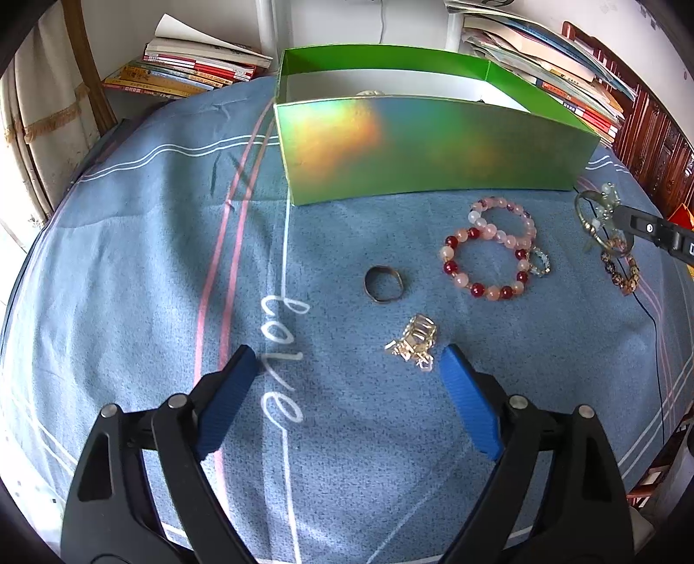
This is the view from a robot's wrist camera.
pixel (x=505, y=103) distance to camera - 0.247 m.
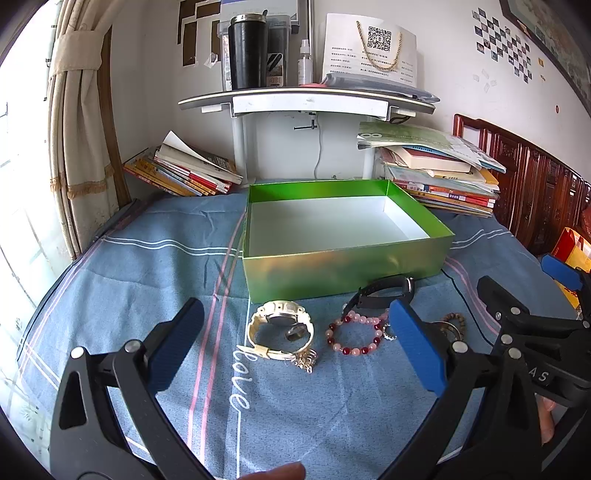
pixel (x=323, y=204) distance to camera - 0.427 m.
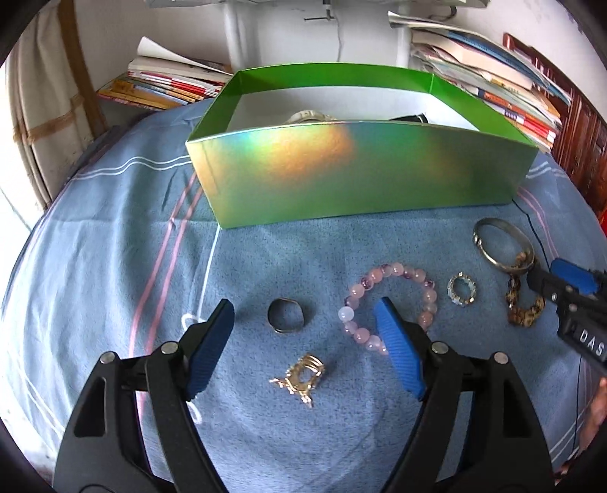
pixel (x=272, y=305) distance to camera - 0.128 m.
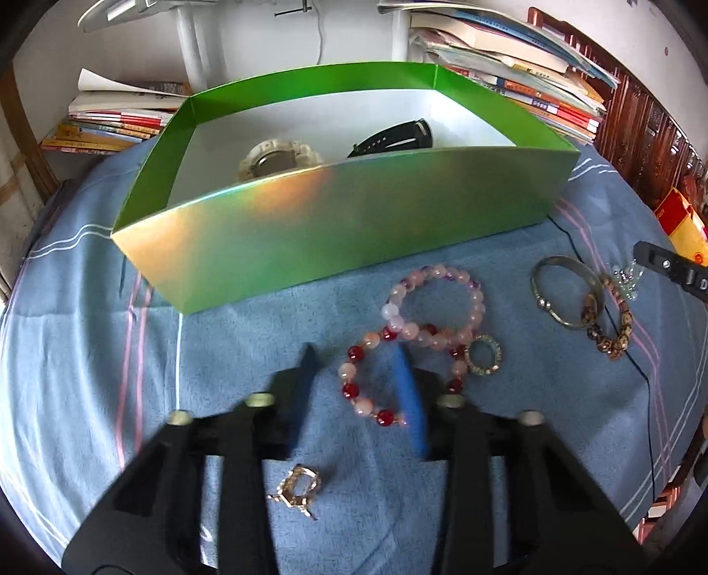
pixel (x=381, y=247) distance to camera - 0.146 m.
